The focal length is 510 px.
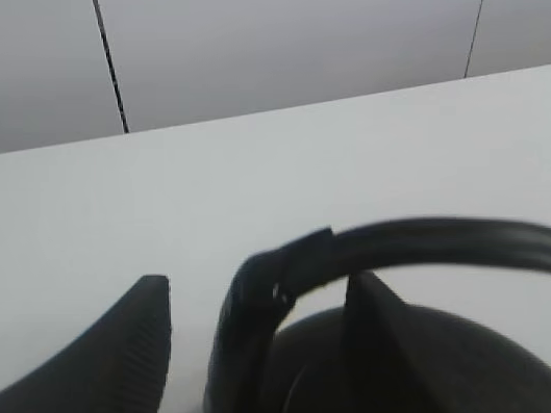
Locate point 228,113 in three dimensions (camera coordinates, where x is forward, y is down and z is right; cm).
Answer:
(53.6, -9.8, -4.9)

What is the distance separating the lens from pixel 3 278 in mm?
318

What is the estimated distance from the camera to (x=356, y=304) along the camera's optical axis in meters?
0.110

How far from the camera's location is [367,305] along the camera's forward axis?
10.3 cm

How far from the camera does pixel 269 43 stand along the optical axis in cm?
49.8

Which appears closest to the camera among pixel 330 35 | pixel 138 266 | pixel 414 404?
pixel 414 404

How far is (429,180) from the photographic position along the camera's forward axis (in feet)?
1.211

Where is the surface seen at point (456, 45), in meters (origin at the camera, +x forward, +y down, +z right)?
(0.570, -0.178, 0.199)

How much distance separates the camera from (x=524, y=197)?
0.347 m

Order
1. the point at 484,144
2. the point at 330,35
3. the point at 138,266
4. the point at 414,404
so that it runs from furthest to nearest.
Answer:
the point at 330,35
the point at 484,144
the point at 138,266
the point at 414,404

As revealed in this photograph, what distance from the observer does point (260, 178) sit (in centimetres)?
38.6

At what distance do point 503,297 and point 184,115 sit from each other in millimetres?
349

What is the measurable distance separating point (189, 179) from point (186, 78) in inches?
5.92

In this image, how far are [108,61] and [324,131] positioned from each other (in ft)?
0.684

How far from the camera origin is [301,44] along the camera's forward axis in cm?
51.0

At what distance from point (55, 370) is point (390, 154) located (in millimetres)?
349

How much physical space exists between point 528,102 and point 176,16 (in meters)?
0.316

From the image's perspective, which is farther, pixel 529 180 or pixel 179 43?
pixel 179 43

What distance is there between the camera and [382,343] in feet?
0.310

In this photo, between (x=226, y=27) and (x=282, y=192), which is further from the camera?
(x=226, y=27)

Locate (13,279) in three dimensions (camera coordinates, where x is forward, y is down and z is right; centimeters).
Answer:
(31.7, 4.5, -16.2)

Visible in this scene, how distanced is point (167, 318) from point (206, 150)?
31.5 centimetres

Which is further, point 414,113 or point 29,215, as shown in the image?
point 414,113
